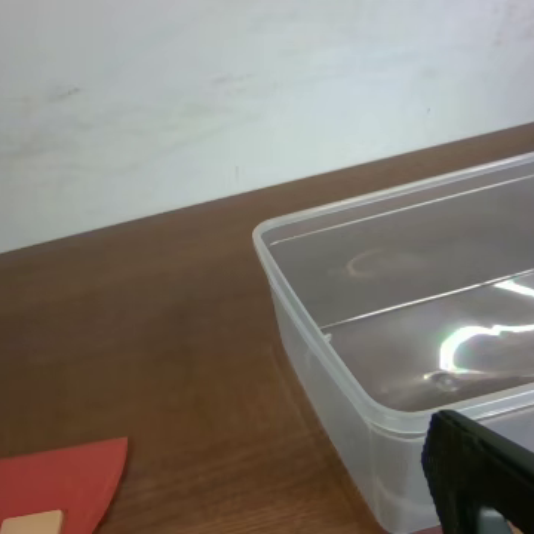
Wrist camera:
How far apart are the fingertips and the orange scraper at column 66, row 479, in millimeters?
Around 232 mm to the orange scraper at column 66, row 479.

